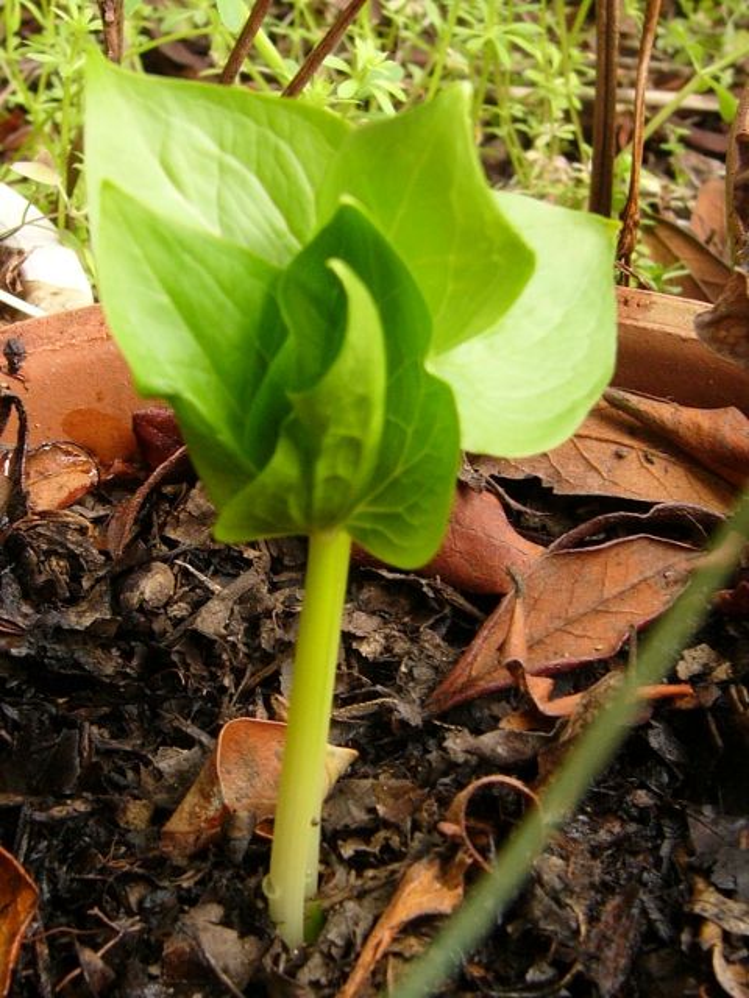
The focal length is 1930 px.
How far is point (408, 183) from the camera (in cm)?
24.5
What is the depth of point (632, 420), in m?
0.39
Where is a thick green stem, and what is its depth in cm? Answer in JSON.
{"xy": [306, 736], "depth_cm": 27.4}
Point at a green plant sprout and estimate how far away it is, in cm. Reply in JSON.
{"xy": [336, 337], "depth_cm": 25.3}
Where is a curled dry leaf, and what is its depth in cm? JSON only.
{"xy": [571, 612], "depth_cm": 34.8}
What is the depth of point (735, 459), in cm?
37.5
